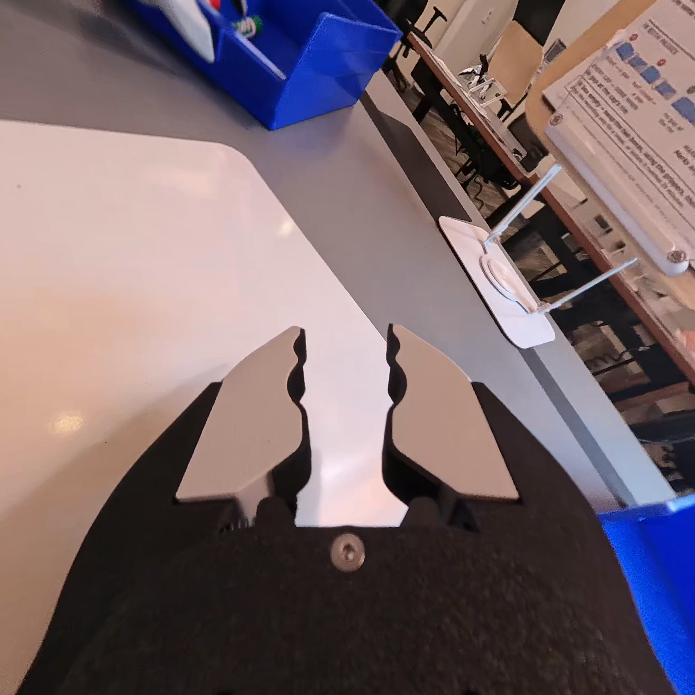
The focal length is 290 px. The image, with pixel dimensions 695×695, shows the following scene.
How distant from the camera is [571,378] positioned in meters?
0.419

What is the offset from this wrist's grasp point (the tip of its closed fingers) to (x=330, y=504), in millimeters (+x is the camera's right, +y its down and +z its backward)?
(-9, 92, -11)

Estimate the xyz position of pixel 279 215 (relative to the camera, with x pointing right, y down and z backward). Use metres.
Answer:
(-0.057, -0.111, -0.245)

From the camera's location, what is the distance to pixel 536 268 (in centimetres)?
323.6

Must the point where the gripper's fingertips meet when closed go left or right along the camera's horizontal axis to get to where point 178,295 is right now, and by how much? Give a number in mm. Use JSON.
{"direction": "left", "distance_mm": 96}

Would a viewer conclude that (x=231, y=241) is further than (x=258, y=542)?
Yes

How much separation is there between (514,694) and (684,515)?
0.447 m

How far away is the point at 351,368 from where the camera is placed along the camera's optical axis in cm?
20.8

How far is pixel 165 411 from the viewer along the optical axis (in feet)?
0.446

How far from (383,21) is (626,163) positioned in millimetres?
392

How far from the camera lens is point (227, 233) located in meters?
0.206

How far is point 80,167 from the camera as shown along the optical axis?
16.9cm

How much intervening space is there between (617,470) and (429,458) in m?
0.445

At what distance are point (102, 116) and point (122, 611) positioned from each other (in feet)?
0.921

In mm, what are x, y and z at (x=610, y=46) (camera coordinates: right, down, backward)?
(271, -310, -301)

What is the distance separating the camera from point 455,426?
3.06 inches

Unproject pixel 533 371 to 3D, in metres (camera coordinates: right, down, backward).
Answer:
(0.234, 0.030, -0.366)

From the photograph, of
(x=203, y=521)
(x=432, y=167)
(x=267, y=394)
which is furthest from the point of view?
(x=432, y=167)

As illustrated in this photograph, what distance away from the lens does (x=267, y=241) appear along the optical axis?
0.223m

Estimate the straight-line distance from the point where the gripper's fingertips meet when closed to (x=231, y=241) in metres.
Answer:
0.120

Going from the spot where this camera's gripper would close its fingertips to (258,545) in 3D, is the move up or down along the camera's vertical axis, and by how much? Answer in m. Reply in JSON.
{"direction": "down", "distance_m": 0.042}

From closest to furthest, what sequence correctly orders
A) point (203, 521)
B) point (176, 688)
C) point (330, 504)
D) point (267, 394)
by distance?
point (176, 688) → point (203, 521) → point (267, 394) → point (330, 504)

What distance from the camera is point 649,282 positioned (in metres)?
1.538

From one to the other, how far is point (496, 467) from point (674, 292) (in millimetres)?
363

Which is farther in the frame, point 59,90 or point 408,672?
point 59,90

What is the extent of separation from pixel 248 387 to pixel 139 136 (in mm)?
227

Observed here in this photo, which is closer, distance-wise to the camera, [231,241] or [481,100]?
[231,241]
